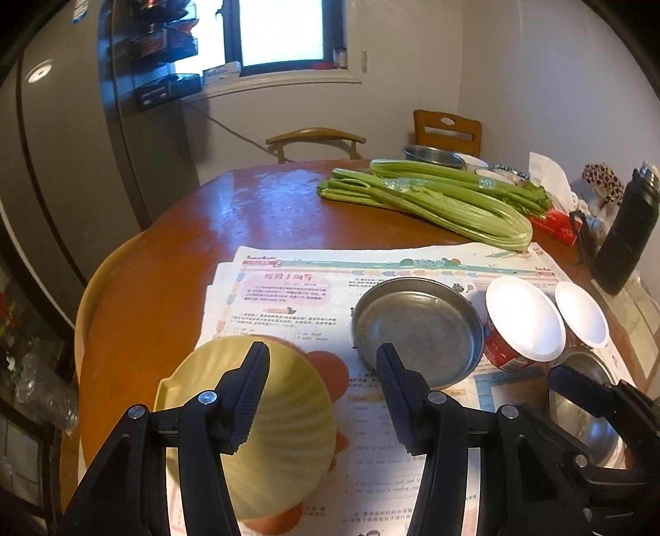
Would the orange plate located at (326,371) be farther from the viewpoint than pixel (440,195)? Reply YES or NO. NO
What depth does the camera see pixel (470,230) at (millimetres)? 367 millimetres
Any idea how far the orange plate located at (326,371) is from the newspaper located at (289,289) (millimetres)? 130 millimetres
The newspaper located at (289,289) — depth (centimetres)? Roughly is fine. 30 centimetres
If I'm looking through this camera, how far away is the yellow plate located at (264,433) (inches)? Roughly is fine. 6 inches
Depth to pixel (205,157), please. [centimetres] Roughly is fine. 115 centimetres
